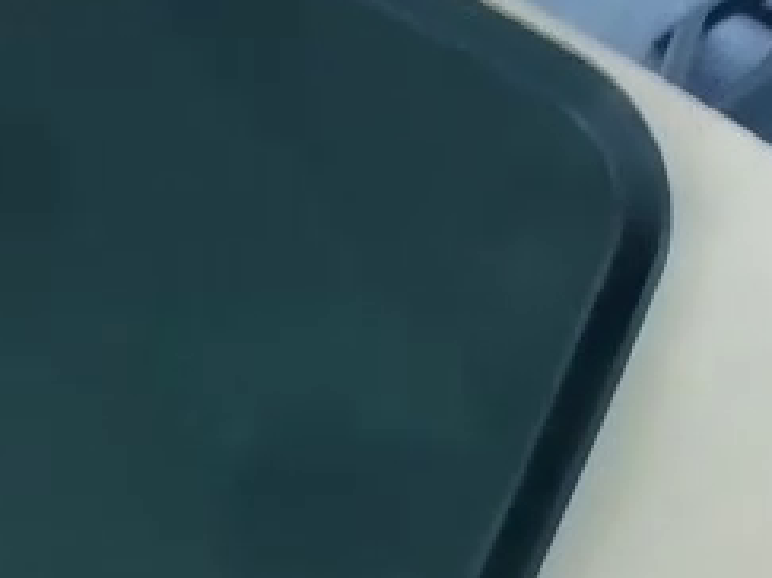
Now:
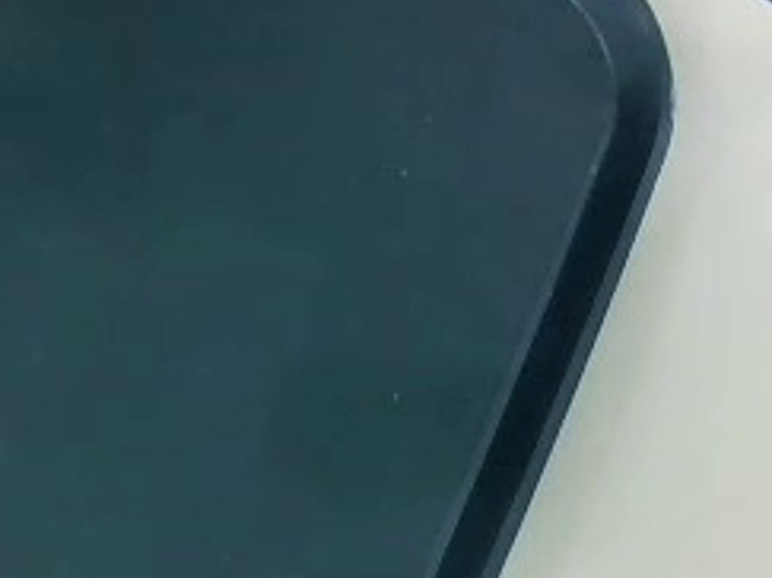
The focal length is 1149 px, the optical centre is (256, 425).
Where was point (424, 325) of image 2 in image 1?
[449, 407]
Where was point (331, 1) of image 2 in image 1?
[378, 116]
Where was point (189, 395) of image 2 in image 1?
[241, 458]
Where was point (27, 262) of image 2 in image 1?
[99, 329]
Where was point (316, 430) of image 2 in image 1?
[352, 495]
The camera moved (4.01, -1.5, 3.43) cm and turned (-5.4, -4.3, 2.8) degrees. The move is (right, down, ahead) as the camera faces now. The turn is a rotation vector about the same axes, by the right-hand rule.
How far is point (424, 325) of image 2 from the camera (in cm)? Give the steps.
Same point in image 1: (449, 407)
Lens distortion: small
Corrected for the turn = (449, 407) rotated by (5.4, 4.3, -2.8) degrees = (537, 285)
Disparity in x = 537 - 424 = 113 px
Pixels from centre = 537 - 256 = 281 px
Depth = (focal length · move right - pixels from centre · move ahead) / disparity = (1149 · 4.01 - 281 · 3.43) / 113 = (4607.49 - 963.83) / 113 = 3643.66 / 113 = 32.2 cm
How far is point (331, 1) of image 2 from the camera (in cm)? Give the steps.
Same point in image 1: (378, 116)
Lens distortion: too large to triangulate
Depth ≈ 32.3 cm
